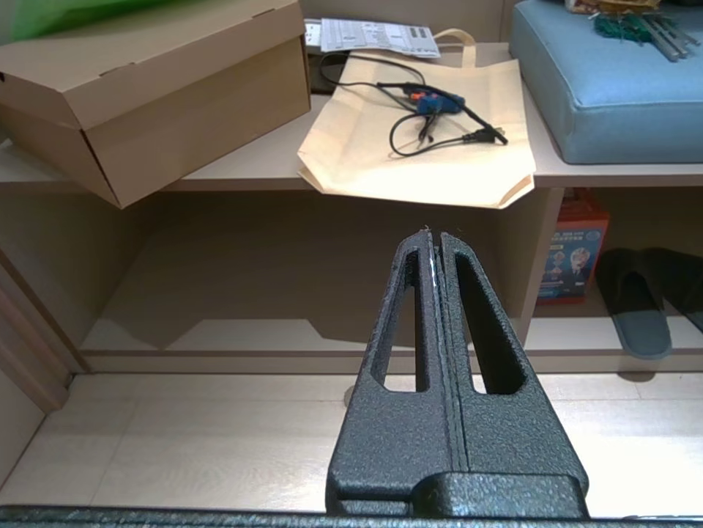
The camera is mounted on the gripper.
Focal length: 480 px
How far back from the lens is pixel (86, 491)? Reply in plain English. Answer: Looking through the camera, pixel (86, 491) is about 78.8 cm away.
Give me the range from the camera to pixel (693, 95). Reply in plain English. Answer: Looking through the camera, pixel (693, 95) is about 53.9 cm away.
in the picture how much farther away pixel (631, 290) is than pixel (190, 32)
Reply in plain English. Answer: Relative to the camera, pixel (631, 290) is deeper than pixel (190, 32) by 24.1 cm.
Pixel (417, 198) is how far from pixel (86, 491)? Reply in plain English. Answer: Between pixel (86, 491) and pixel (417, 198), the distance is 69.5 cm.
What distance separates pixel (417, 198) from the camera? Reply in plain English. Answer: In this image, the depth of pixel (417, 198) is roughly 56.7 cm.
